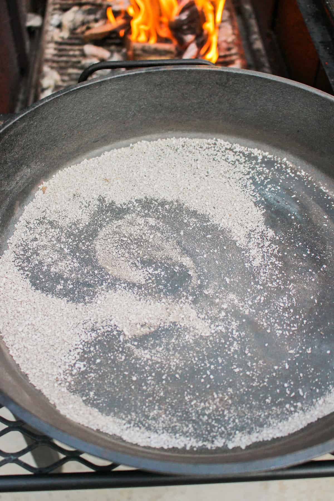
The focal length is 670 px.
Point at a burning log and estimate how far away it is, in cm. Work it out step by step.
Location: (149, 50)
Opposite edges: (127, 49), (176, 51)
Apparent size = √((176 − 127)² + (51 − 49)²) = 49 px
Physical size ≈ 9.0 cm
Distance from the camera = focal length × physical size ÷ apparent size = 670 × 9.0 ÷ 49 = 123.1 cm
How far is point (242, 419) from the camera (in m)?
0.729
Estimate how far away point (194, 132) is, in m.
0.968
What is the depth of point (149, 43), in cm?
122.9
